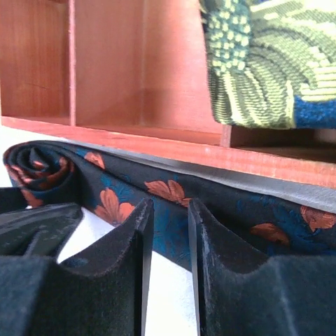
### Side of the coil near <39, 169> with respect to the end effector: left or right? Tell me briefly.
With respect to the fingers, the coil near <39, 169> is located on the left.

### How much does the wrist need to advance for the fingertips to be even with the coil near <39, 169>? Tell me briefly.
The gripper's remaining advance to be level with the coil near <39, 169> is 5.3 cm.

